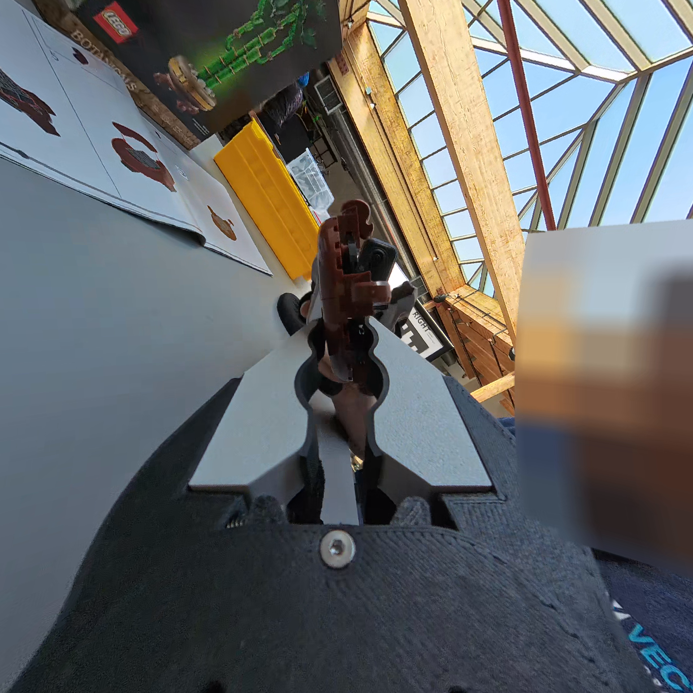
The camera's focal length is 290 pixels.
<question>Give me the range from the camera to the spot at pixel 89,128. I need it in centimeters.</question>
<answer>approx. 22.0 centimeters</answer>
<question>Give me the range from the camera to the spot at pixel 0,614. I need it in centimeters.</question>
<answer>approx. 7.7 centimeters</answer>
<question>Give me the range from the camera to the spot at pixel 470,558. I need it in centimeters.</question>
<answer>approx. 4.9 centimeters</answer>
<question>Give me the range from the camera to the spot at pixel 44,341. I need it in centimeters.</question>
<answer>approx. 12.1 centimeters</answer>
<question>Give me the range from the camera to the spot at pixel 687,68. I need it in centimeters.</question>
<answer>approx. 405.1 centimeters</answer>
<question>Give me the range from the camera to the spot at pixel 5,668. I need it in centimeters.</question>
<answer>approx. 7.4 centimeters</answer>
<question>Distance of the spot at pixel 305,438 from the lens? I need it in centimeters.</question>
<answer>approx. 7.4 centimeters</answer>
